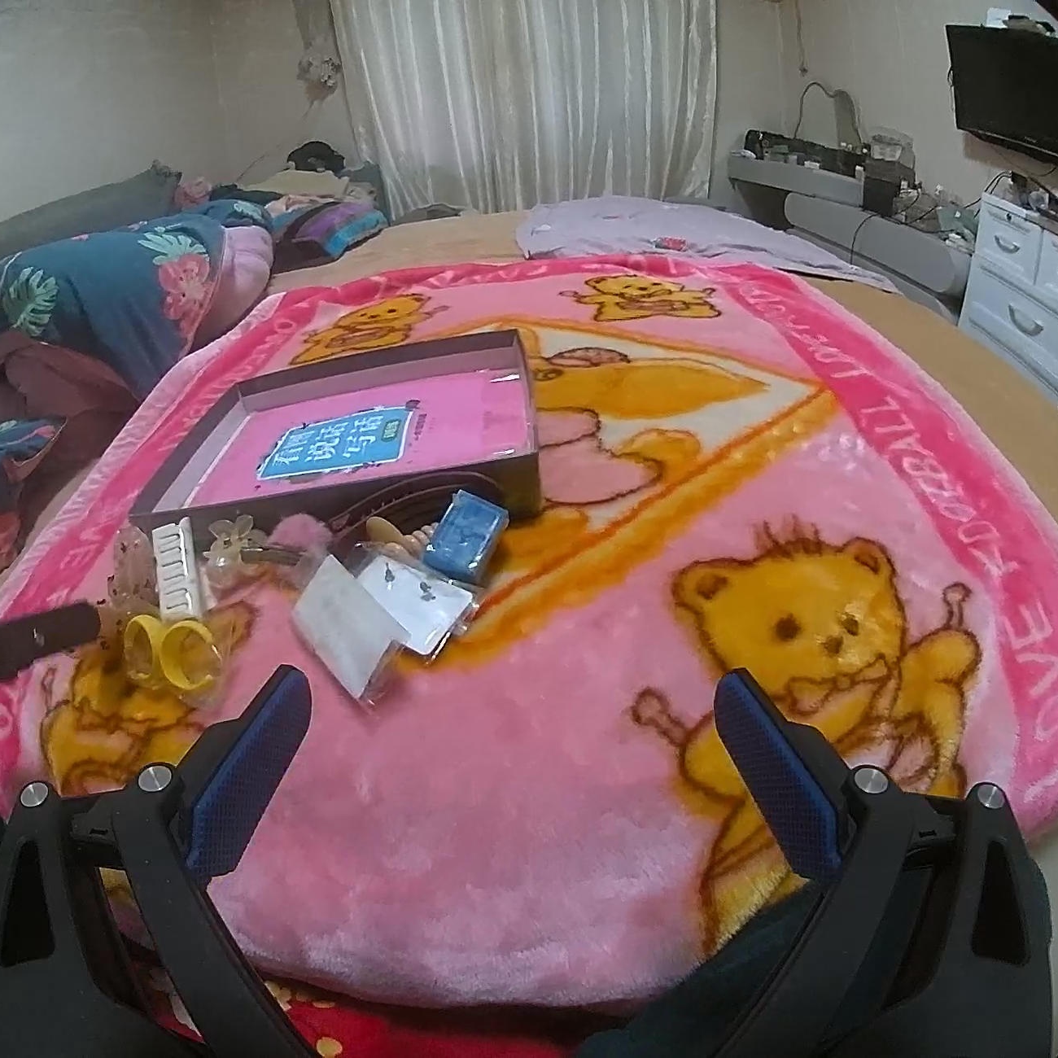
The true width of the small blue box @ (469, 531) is 0.031 m.
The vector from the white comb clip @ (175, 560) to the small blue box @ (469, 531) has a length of 0.182 m.
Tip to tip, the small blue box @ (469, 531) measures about 0.044 m.
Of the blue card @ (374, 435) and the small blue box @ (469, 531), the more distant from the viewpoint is the blue card.
